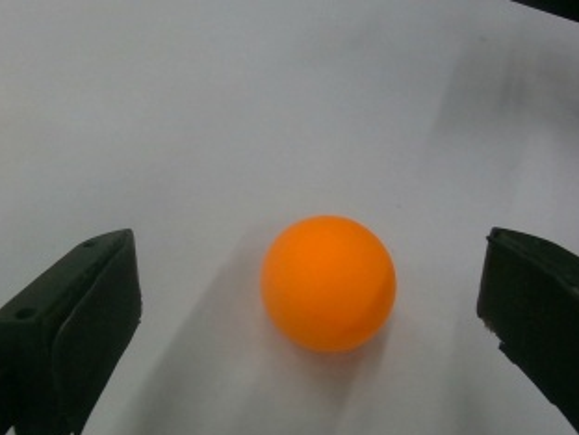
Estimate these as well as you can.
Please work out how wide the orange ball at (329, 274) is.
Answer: 38 millimeters
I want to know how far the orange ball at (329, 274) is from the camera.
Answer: 106 millimeters
